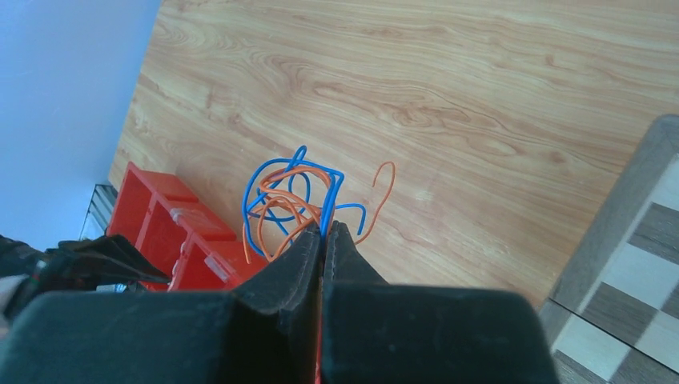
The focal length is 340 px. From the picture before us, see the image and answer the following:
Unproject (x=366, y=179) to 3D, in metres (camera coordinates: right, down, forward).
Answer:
(0.033, -0.012, 0.381)

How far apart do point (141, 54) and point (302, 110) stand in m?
0.566

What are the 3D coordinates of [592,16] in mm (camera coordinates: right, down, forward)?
(204, -138, 270)

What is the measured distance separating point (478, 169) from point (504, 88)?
7.5 cm

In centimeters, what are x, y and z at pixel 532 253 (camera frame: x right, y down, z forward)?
(16.0, 5.1, 27.7)

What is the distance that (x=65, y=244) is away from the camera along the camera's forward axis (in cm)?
31.3

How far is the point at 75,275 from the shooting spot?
31.1cm

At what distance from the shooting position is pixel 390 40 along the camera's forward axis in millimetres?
381

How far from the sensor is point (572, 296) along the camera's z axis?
0.238m

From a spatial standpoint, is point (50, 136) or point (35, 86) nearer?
point (35, 86)

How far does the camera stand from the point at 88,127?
783 millimetres

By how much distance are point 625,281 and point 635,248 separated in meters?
0.022

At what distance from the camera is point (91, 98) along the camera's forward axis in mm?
763

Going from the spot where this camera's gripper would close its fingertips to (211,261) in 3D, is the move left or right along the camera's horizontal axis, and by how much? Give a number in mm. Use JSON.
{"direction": "left", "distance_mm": 138}

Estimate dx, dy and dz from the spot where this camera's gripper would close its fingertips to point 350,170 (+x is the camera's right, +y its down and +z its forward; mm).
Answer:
(22, -41, 246)

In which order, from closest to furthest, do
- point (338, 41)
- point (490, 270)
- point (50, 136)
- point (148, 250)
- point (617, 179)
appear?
point (617, 179), point (490, 270), point (338, 41), point (148, 250), point (50, 136)

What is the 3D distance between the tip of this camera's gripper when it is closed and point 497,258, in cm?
20.7

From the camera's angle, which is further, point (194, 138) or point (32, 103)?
point (32, 103)

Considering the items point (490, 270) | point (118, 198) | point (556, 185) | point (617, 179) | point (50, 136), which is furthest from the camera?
point (50, 136)

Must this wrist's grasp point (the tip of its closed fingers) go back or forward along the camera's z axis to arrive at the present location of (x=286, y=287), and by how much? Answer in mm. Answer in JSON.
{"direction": "back", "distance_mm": 71}

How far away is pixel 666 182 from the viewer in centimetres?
21.5

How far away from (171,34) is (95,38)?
171 mm

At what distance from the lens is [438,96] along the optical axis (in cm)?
34.1

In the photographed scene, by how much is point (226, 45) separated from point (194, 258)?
36.1cm

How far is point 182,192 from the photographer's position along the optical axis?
1.846 ft

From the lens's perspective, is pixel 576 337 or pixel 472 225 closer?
pixel 576 337

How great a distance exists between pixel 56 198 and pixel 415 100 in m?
0.876
